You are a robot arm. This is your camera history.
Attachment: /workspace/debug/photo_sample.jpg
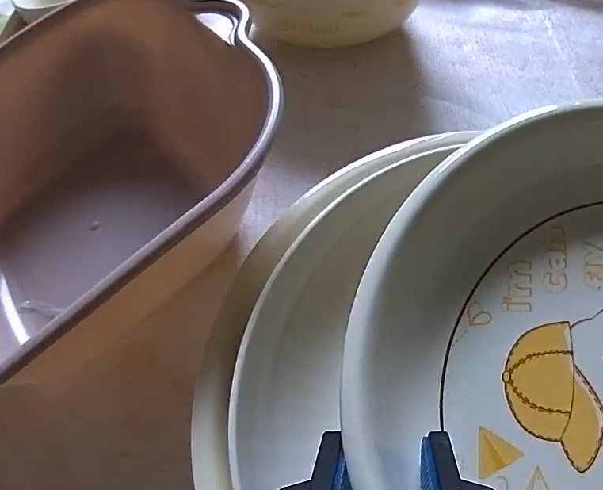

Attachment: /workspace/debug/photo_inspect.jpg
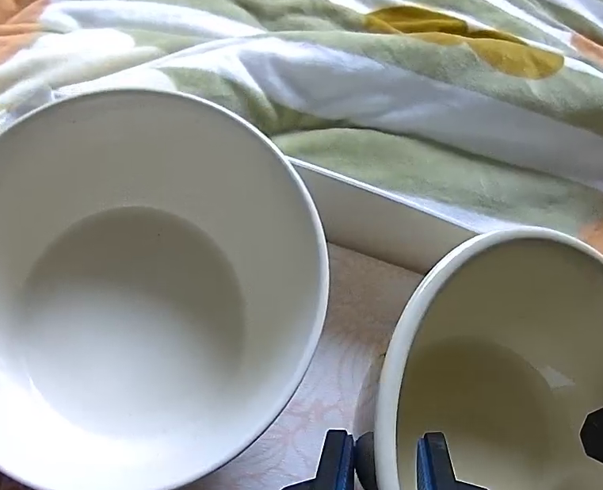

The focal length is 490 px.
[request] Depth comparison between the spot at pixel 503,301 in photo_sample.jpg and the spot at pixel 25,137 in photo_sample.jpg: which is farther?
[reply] the spot at pixel 25,137 in photo_sample.jpg
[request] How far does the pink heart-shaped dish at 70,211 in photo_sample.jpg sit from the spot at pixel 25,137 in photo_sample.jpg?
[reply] around 4.4 centimeters
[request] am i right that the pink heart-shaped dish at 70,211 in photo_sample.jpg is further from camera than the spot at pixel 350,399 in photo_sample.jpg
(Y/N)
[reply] Y
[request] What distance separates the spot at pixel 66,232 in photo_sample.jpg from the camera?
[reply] around 19.3 centimeters
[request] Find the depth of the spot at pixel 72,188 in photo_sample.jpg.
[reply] around 20.5 centimeters
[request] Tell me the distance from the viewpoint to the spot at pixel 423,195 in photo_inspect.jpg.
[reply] around 42.8 centimeters
